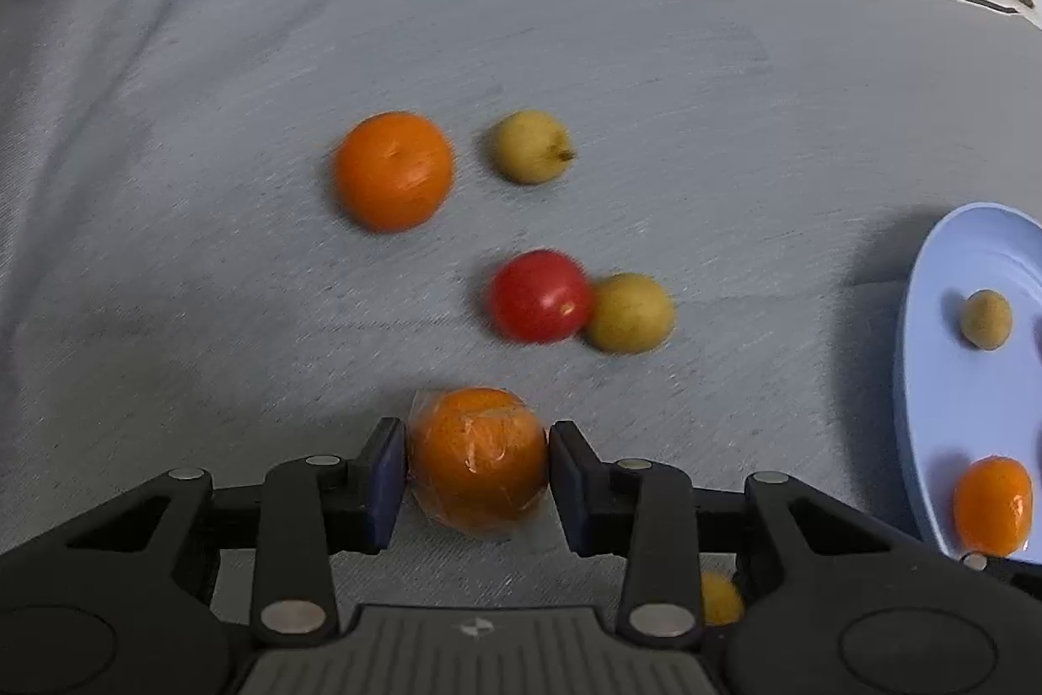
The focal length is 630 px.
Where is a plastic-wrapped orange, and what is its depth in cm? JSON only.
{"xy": [477, 458], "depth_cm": 12.9}
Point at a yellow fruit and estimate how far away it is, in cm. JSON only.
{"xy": [529, 145], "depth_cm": 21.2}
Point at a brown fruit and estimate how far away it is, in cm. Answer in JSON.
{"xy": [986, 318], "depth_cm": 20.5}
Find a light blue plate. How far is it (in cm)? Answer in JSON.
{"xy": [936, 309], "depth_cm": 22.1}
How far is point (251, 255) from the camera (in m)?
0.203
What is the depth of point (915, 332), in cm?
21.6
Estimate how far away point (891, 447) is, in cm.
19.8
